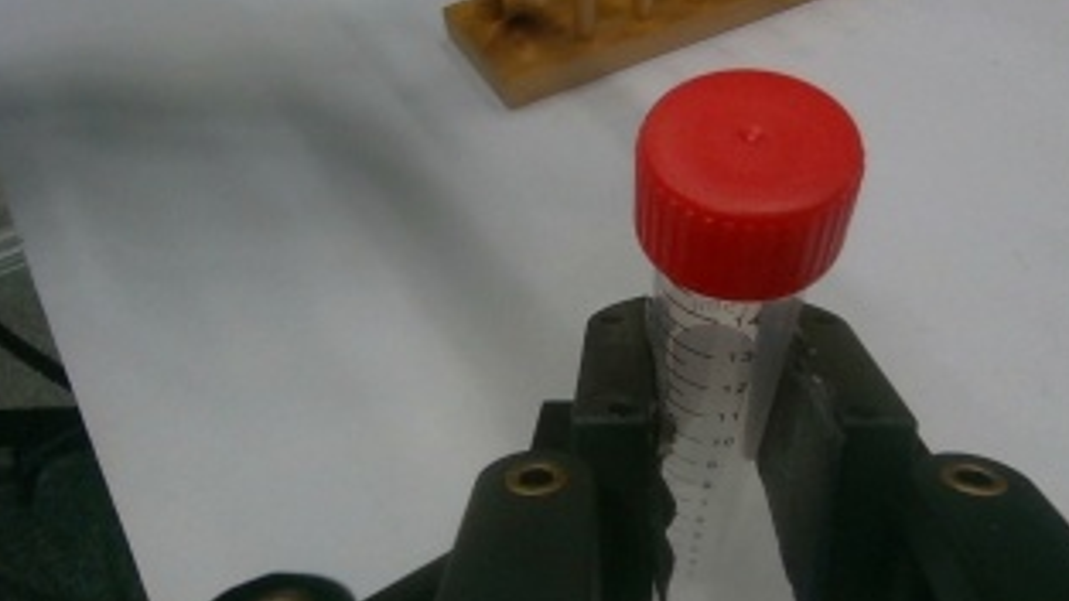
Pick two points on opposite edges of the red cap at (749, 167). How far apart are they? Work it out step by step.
Real size ≈ 2.2 cm
Opposite edges: (749, 73), (749, 298)
Apparent size = 298 − 73 = 225 px
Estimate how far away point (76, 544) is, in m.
0.289
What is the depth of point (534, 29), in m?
0.335
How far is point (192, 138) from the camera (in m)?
0.309
